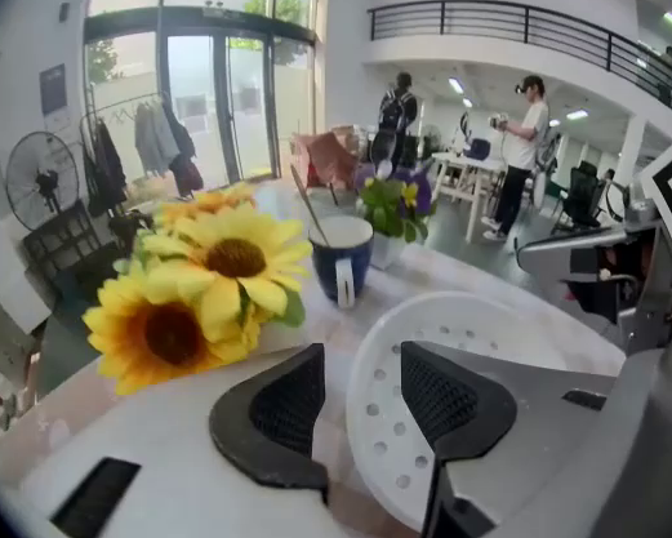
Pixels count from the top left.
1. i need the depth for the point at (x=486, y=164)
approx. 127 cm
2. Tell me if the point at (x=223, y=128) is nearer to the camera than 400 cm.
yes
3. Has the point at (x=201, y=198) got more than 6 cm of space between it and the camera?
yes
